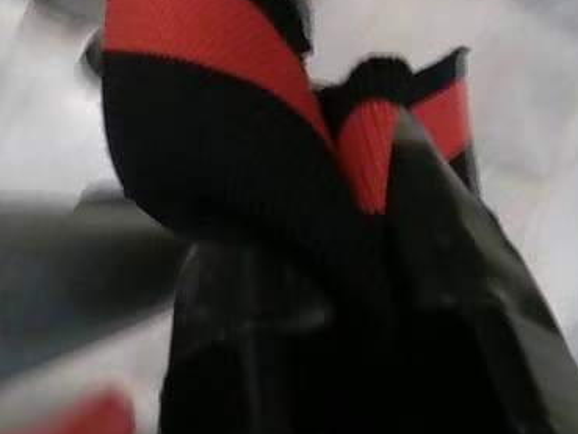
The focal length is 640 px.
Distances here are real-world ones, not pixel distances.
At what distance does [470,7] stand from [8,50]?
60.4 cm

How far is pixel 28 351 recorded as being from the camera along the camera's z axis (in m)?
0.276

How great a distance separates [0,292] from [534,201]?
0.628m

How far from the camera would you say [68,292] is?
28.7 cm

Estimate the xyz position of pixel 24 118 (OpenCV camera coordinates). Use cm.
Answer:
(-35.1, -13.0, 81.9)

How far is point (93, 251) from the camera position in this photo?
30.5cm

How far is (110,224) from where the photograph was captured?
12.95 inches

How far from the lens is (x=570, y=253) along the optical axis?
731 millimetres

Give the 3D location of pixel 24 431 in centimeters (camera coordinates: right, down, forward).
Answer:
(-34.5, 27.8, 84.2)

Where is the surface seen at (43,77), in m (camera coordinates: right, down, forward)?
(-0.327, -0.185, 0.818)

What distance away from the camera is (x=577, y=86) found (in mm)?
736

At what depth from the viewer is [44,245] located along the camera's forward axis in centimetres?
28.0

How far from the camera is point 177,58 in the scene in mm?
61

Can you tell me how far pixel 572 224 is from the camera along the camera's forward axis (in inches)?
28.81
